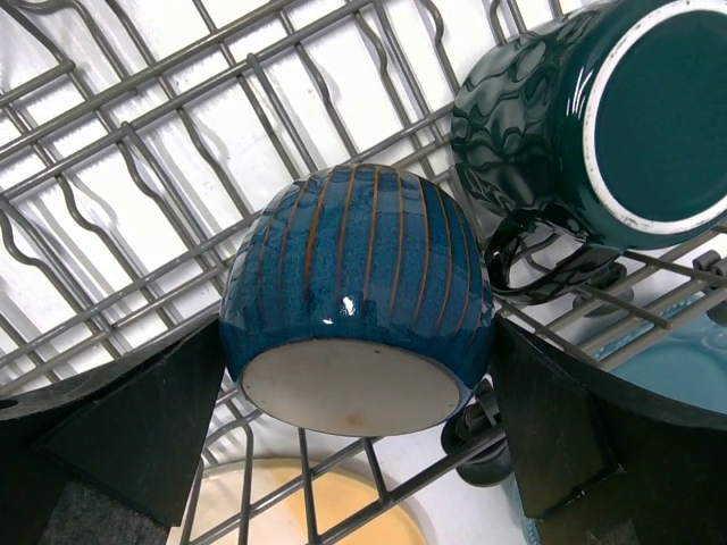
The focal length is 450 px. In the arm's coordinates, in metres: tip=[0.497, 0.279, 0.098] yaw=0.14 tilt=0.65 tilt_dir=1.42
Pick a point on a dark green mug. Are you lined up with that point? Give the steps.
Dark green mug: pixel (588, 122)
Going straight down, the gripper lands at: (356, 325)
Gap right in the image ≈ 0.066 m
Gap up in the image ≈ 0.064 m
Image right, in the arm's axes = (cos(yaw), sin(yaw)) = (cos(0.14), sin(0.14)) = (0.990, 0.140)
Image up, in the arm's axes = (-sin(yaw), cos(yaw)) = (-0.140, 0.990)
Move = gap right × image right + gap up × image up = 0.066 × (0.990, 0.140) + 0.064 × (-0.140, 0.990) = (0.056, 0.073) m
Goal = tip + move = (0.497, 0.279) + (0.056, 0.073) = (0.553, 0.352) m
Length of the move = √(0.056² + 0.073²) = 0.092 m
Lined up (within 0.02 m)? 0.092 ≥ 0.02, so no
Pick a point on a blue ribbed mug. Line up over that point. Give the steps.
Blue ribbed mug: pixel (357, 312)
Going straight down, the gripper lands at: (356, 325)
Gap right in the image ≈ -0.006 m
Gap up in the image ≈ 0.018 m
Image right, in the arm's axes = (cos(yaw), sin(yaw)) = (cos(0.14), sin(0.14)) = (0.990, 0.140)
Image up, in the arm's axes = (-sin(yaw), cos(yaw)) = (-0.140, 0.990)
Move = gap right × image right + gap up × image up = -0.006 × (0.990, 0.140) + 0.018 × (-0.140, 0.990) = (-0.008, 0.017) m
Goal = tip + move = (0.497, 0.279) + (-0.008, 0.017) = (0.489, 0.296) m
Length of the move = √((-0.008)² + 0.017²) = 0.019 m
Lined up already (within 0.02 m)? 0.019 < 0.02, so yes
